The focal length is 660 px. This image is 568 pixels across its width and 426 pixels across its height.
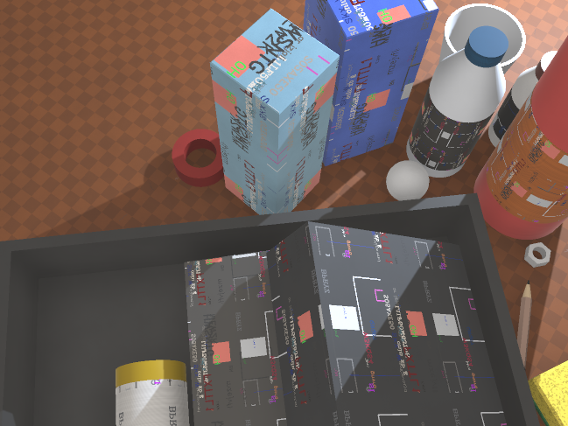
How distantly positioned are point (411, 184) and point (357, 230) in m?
0.129

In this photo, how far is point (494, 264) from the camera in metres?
0.542

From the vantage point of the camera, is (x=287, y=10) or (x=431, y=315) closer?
(x=431, y=315)

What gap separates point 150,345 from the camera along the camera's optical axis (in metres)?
0.580

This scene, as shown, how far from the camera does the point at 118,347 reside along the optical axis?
57.8 centimetres

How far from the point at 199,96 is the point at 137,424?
33.9 centimetres

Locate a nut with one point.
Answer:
(541, 250)

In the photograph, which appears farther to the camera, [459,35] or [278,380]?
[459,35]

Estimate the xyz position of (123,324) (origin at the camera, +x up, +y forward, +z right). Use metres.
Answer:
(-0.099, 0.587, -0.142)

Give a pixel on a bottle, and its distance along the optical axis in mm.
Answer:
[459,103], 545 mm

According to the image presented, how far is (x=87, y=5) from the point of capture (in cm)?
73.3

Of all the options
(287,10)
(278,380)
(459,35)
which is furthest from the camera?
(287,10)

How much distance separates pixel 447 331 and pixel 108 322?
29.1 cm

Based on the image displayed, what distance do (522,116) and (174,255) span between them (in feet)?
1.029

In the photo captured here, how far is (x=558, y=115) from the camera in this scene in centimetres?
47.4

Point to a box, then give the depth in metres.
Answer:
[369,42], 0.492 metres

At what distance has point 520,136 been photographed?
1.745 feet

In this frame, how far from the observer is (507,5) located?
2.446 ft

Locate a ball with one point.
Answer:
(407,180)

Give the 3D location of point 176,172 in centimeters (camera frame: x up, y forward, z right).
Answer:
(4.0, 65.2, -10.7)

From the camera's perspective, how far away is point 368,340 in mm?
465
